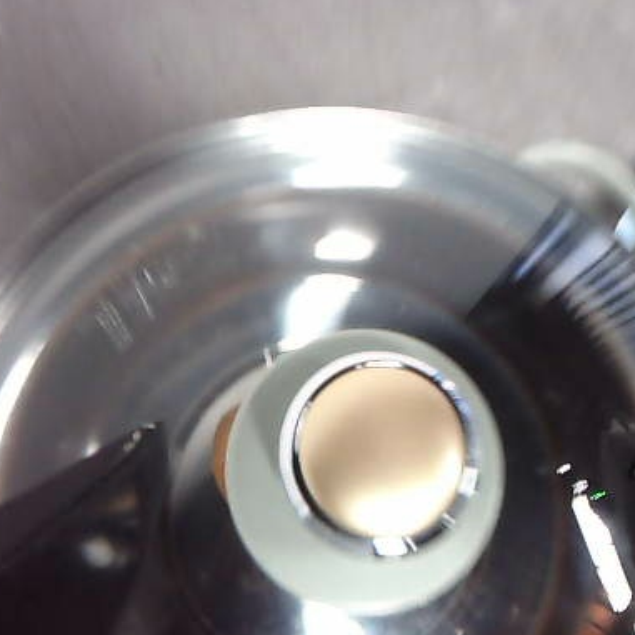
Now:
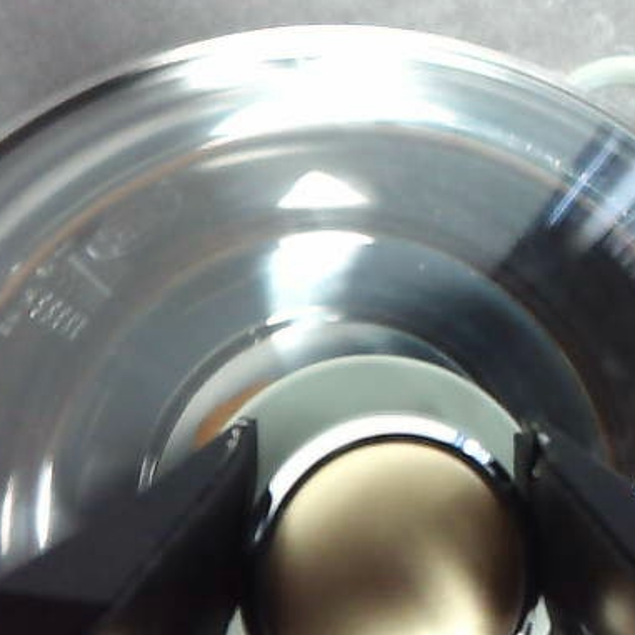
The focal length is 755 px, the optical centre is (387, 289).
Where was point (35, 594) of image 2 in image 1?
on the gripper
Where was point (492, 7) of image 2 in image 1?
[465, 109]
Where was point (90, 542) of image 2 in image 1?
on the gripper
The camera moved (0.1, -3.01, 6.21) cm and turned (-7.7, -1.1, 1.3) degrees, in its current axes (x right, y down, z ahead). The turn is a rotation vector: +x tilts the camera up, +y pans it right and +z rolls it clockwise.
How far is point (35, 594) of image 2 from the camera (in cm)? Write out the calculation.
Same point in image 1: it moves with the camera, so can't triangulate
Depth by eye: about 7.8 cm
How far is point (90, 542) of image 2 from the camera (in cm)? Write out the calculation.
Same point in image 1: it moves with the camera, so can't triangulate
Depth by eye: about 8.9 cm
